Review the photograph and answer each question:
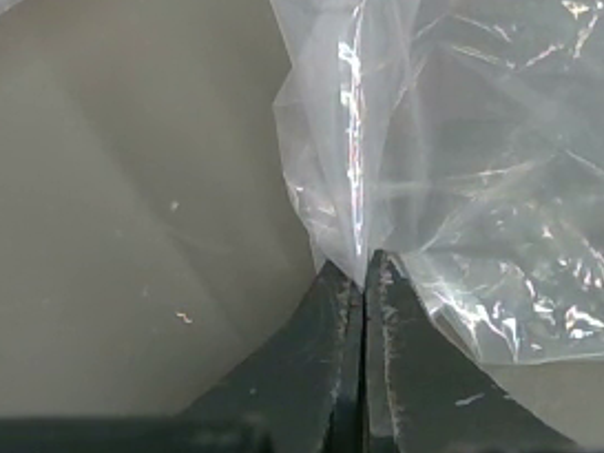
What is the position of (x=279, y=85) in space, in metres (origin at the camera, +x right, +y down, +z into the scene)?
(-0.004, -0.028, 0.169)

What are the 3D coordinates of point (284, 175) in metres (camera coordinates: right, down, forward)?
(-0.003, -0.010, 0.162)

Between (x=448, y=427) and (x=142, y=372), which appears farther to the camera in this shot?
(x=142, y=372)

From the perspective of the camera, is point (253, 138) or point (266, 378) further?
point (253, 138)

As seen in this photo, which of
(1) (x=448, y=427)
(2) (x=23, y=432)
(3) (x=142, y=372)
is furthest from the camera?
(3) (x=142, y=372)

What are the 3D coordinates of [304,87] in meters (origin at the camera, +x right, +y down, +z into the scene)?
(0.000, -0.024, 0.147)

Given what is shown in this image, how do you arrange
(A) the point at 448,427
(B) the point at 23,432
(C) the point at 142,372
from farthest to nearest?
(C) the point at 142,372, (A) the point at 448,427, (B) the point at 23,432

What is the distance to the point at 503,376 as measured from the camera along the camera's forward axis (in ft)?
0.50

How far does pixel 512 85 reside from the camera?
15.7 centimetres

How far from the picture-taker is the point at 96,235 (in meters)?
0.16

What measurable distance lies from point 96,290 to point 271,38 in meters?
0.06

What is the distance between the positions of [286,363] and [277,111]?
0.08 meters

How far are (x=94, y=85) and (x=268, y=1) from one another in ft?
0.13

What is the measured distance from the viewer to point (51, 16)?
0.17 metres

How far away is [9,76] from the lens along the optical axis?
0.541 ft

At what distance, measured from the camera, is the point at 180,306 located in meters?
0.15

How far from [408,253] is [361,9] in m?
0.04

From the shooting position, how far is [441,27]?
157 millimetres

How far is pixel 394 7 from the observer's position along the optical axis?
0.493ft

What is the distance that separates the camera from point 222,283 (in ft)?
0.51

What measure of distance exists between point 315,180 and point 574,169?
0.05 meters

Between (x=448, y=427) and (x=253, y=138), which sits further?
(x=253, y=138)
